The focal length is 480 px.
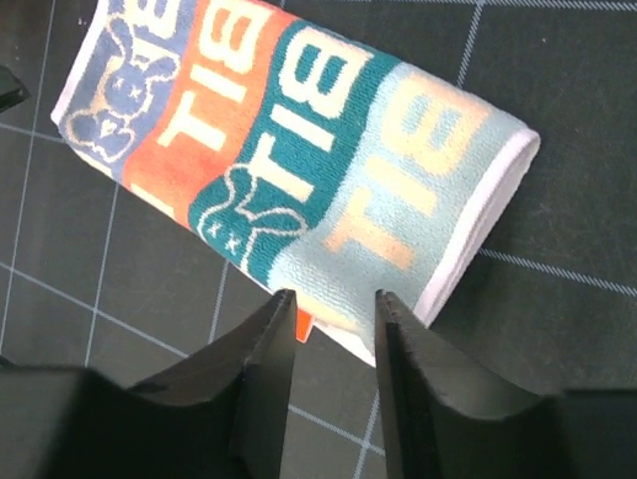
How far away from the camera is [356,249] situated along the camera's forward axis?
217 mm

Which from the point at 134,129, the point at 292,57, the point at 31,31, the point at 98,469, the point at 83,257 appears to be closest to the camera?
the point at 98,469

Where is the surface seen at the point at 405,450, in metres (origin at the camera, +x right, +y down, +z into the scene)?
(0.015, 0.037, 0.082)

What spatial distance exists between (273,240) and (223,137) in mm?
75

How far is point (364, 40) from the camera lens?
0.24 meters

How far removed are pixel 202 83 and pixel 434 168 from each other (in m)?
0.14

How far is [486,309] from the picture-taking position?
211mm

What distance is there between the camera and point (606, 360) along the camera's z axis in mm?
187

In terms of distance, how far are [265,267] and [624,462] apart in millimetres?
193

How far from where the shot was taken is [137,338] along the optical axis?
12.67 inches

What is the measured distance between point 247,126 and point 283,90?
0.03 m

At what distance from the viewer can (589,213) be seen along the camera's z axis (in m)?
0.19

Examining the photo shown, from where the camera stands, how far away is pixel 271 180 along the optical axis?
244mm

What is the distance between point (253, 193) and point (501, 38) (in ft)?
0.44

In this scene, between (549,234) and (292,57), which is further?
(292,57)

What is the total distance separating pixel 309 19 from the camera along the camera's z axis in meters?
0.26

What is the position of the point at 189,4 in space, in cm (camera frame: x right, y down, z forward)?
(-6.9, -12.7, 26.3)

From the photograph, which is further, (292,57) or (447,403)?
(292,57)

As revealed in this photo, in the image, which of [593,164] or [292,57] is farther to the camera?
[292,57]

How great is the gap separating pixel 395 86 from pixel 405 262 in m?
0.07

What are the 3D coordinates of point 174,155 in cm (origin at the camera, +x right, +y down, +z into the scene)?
(-7.9, -4.6, 27.0)

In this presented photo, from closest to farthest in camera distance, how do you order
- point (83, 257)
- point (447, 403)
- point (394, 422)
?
point (447, 403)
point (394, 422)
point (83, 257)

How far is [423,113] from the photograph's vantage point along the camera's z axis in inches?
7.72
